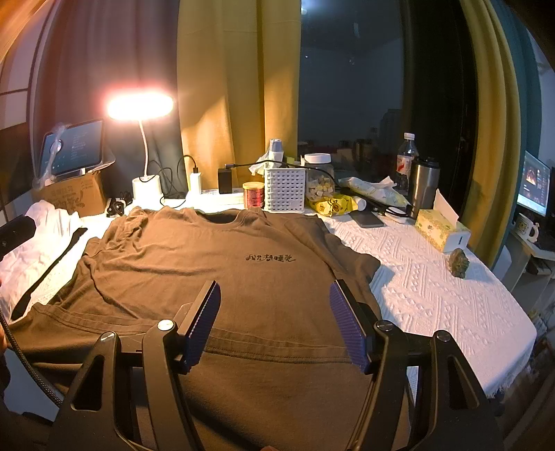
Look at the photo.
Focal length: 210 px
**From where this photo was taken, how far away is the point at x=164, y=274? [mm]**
294 mm.

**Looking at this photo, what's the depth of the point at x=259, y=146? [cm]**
57.0 cm.

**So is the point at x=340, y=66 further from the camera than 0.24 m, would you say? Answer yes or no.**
Yes.

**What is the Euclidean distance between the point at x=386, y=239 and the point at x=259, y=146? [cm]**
40.8 cm.

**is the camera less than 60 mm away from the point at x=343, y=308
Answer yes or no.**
No.

